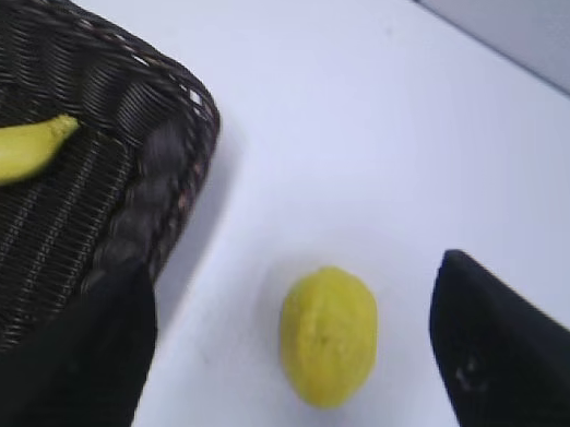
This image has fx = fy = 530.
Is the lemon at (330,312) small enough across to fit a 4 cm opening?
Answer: no
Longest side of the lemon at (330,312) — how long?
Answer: ~8.1 cm
